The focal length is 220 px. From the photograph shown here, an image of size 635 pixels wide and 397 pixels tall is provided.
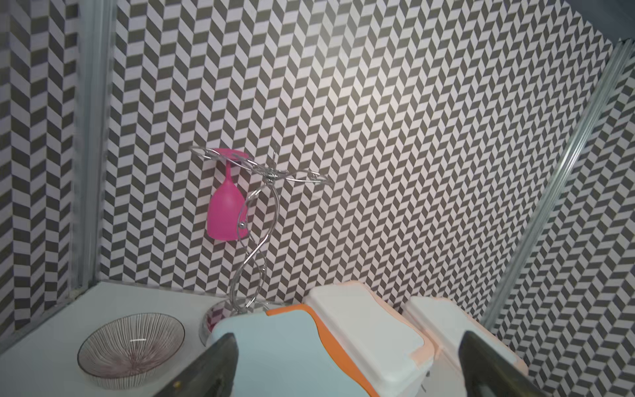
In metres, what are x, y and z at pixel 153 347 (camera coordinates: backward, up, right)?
(-0.355, -0.205, -0.291)

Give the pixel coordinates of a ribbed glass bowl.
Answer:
(132, 349)

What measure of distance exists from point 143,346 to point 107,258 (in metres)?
0.27

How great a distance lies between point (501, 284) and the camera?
0.81 m

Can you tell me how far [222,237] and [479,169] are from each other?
0.72 meters

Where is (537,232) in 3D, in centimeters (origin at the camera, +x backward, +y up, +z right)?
(-74.3, -6.7, 68.1)

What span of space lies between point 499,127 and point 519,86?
0.354 ft

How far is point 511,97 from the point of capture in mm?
617

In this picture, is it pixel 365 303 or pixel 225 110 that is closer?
pixel 365 303

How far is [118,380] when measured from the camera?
0.29m

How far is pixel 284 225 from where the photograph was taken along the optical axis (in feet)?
1.92

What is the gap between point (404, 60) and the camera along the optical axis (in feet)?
1.74

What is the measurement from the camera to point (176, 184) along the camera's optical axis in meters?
0.49

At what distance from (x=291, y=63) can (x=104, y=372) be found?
58.8 centimetres

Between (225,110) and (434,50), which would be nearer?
(225,110)

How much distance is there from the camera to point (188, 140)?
0.48m

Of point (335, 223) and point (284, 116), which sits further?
point (335, 223)

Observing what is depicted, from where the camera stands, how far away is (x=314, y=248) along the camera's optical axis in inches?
24.46
